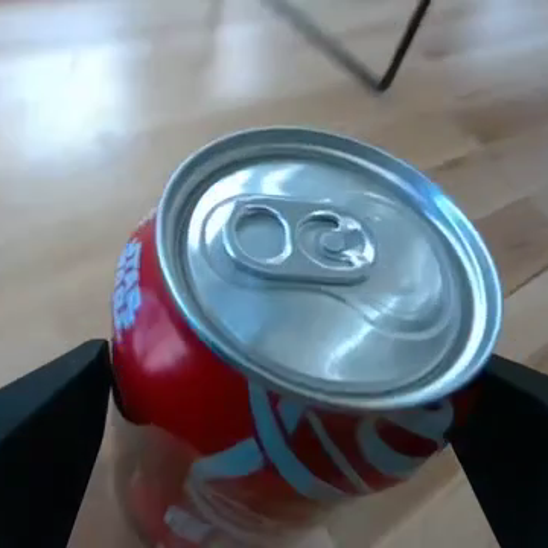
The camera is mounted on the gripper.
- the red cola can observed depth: 8.2 centimetres
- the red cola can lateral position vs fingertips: right by 0.3 centimetres
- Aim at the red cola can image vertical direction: up
